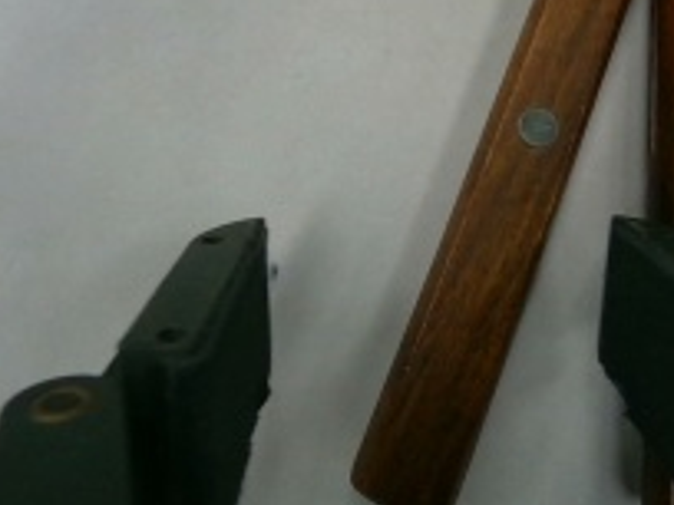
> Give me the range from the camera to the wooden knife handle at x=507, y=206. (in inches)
4.2
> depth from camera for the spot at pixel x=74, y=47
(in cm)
12.1
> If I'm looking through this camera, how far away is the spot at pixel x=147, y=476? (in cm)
6.9
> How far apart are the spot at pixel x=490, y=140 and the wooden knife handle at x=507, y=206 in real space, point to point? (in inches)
0.4
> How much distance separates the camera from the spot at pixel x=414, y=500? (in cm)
11.0
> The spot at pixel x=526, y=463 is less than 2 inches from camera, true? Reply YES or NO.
NO
